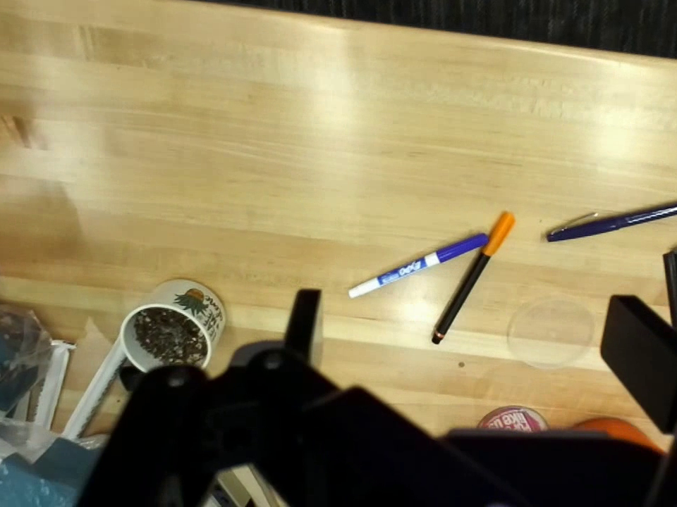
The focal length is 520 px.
Could you tell me how far apart the surface at <452, 440> and the black pen at <469, 286> really are? In cm, please. 38.4 cm
Could you tell me how far apart the blue marker at <405, 271> and the surface at <548, 180> really are? In cm, please. 14.4 cm
Could you tell me how far apart the surface at <517, 138> and the surface at <226, 64> really are? In cm, please. 24.2 cm
Could you tell me how far apart the surface at <290, 135> and the surface at <599, 157> really are? In cm, please. 25.5 cm
Work out how far the blue marker at <405, 271> is from the camera's viewpoint. In cm, please. 46.2 cm
What is the depth value of the black pen at <469, 286>? In cm, please. 46.3 cm
Guess how far the surface at <548, 180> is from the lens. In cm, please. 42.6 cm
What's the additional depth of the surface at <226, 64> compared with the surface at <452, 440>? In cm, please. 32.6 cm
